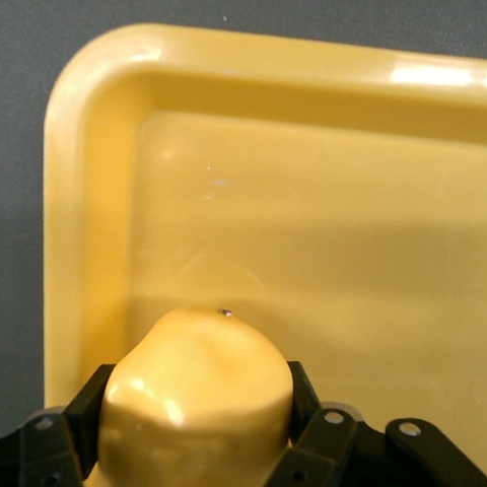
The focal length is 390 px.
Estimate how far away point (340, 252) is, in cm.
17.1
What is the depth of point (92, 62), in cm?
13.1
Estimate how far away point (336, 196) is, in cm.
16.6
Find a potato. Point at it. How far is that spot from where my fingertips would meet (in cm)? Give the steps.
Where the fingertips would meet: pixel (201, 396), depth: about 16.4 cm
Potato: pixel (195, 397), depth: about 11.9 cm
Forward = object depth - fingertip depth = 11.9 - 16.4 = -4.5 cm
Right of the fingertips: about 0.1 cm
Down from the fingertips: about -1.7 cm
Total distance = sqrt(forward^2 + right^2 + down^2) = sqrt((-4.5)^2 + 0.1^2 + (-1.7)^2) = 4.8 cm
